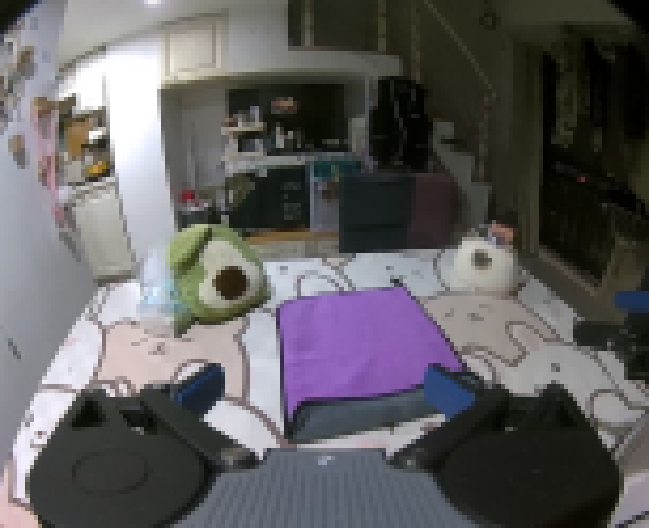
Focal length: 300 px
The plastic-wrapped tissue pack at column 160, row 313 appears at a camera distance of 1.6 ft.
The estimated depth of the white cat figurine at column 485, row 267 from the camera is 2.0 ft.
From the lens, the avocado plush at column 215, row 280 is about 1.8 ft away.
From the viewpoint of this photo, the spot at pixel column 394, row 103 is 5.9 ft away.
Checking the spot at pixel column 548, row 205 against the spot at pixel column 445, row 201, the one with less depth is the spot at pixel column 445, row 201.
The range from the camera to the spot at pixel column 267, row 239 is 7.5 ft.
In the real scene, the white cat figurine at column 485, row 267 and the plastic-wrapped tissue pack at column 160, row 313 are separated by 2.2 ft, point to point.
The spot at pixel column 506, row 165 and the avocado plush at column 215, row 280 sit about 10.6 ft from each other.
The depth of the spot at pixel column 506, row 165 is 8.4 ft.
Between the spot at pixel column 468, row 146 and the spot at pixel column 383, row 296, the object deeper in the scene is the spot at pixel column 468, row 146.
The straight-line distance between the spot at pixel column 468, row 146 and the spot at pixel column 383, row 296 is 7.2 ft.
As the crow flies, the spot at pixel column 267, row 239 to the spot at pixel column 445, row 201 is 4.6 ft.
